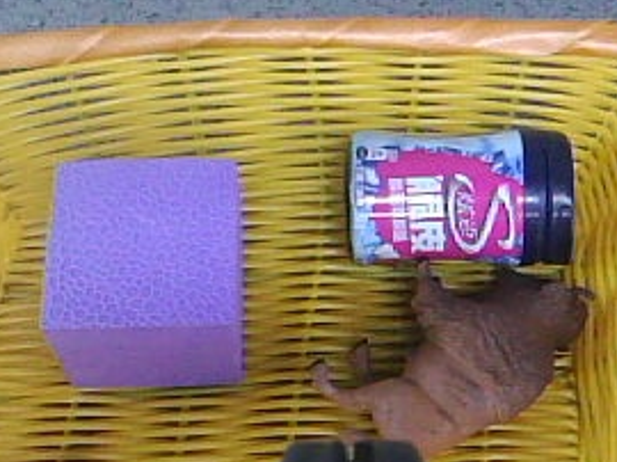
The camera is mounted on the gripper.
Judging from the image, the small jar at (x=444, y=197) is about 7.6 centimeters long.
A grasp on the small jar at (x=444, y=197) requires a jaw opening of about 4.2 centimeters.
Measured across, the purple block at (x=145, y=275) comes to 6.1 centimeters.
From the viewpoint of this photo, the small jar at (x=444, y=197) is 38.7 centimeters away.
